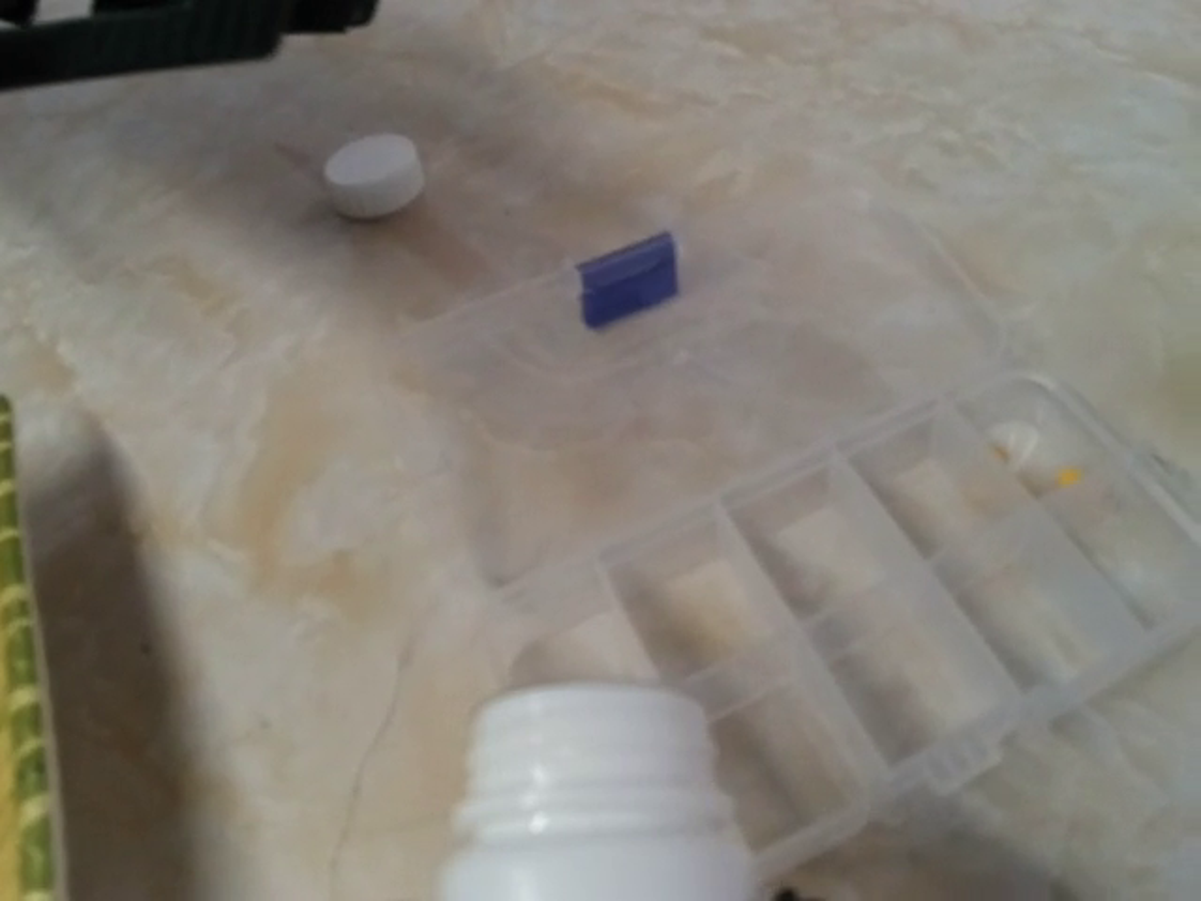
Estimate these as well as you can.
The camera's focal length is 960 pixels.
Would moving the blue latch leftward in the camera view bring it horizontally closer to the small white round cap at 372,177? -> yes
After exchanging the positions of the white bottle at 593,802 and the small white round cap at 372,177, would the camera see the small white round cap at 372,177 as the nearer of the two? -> yes
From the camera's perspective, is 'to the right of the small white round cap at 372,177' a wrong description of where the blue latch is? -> no
